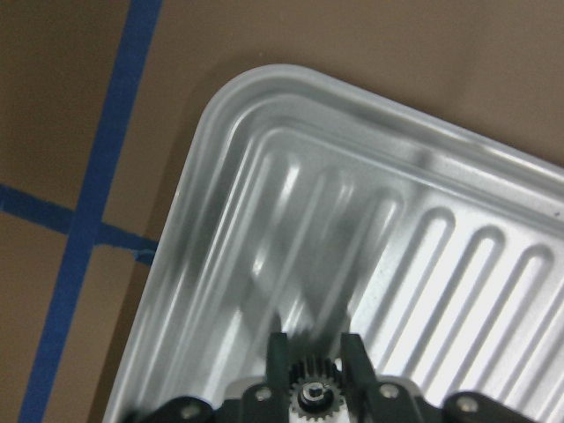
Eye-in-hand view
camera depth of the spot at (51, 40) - 14 centimetres.
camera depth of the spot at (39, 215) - 15 centimetres.
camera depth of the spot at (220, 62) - 14 centimetres.
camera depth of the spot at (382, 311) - 16 centimetres.
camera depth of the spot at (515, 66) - 14 centimetres.
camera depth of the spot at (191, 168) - 13 centimetres.
